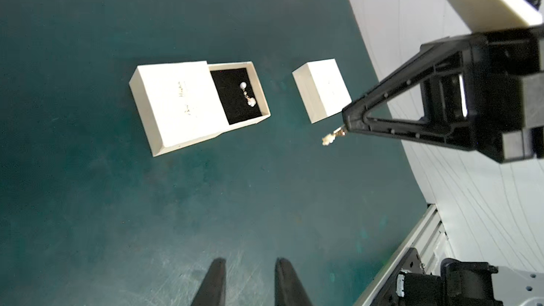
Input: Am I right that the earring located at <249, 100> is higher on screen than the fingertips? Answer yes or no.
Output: Yes.
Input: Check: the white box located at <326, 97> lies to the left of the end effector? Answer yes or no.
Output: no
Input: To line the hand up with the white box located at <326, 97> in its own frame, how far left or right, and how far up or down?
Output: Move the gripper 4.8 inches right and 1.8 inches down.
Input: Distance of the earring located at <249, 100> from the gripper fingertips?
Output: Around 9.6 inches to the earring located at <249, 100>.
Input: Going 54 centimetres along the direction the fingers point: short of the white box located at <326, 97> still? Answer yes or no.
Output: no
